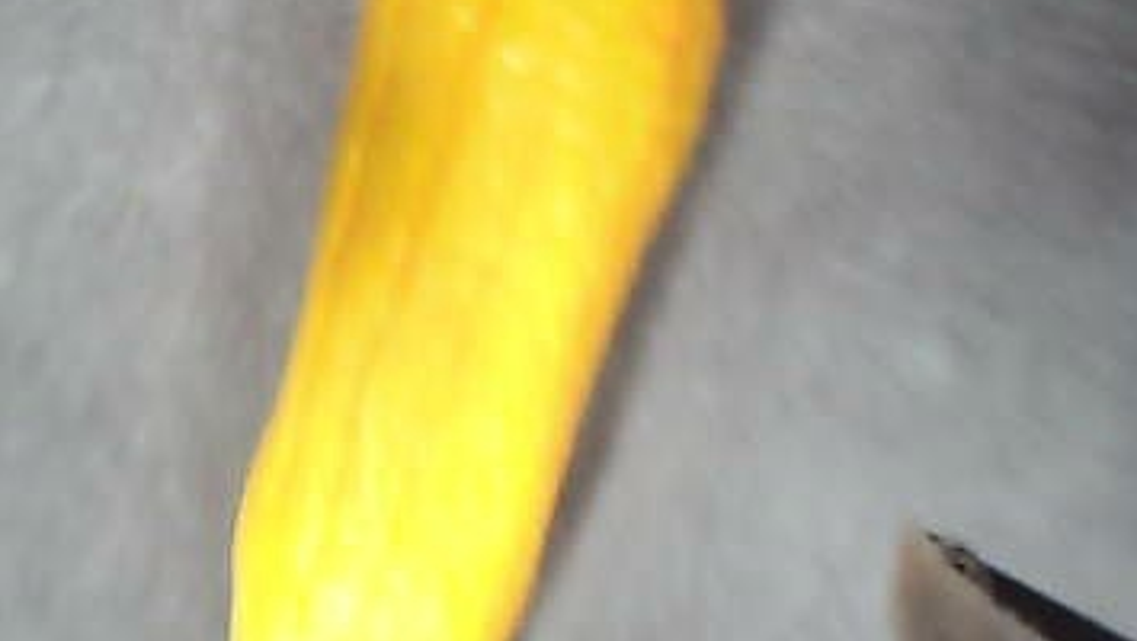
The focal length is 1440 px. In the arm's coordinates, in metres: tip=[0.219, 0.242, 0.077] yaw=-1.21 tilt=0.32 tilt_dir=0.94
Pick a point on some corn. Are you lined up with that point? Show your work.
Corn: at (466, 325)
Spot straight below the gripper: (478, 471)
Error right in the image ≈ -0.001 m
Error up in the image ≈ 0.017 m
Image right, in the arm's axes = (cos(yaw), sin(yaw)) = (cos(-1.21), sin(-1.21)) = (0.353, -0.936)
Image up, in the arm's axes = (-sin(yaw), cos(yaw)) = (0.936, 0.353)
Move = error right × image right + error up × image up = -0.001 × (0.353, -0.936) + 0.017 × (0.936, 0.353) = (0.016, 0.007) m
Target = tip + move = (0.219, 0.242) + (0.016, 0.007) = (0.235, 0.249) m
Distance to move = √(0.016² + 0.007²) = 0.017 m
Lined up (within 0.02 m)? 0.017 < 0.02, so yes
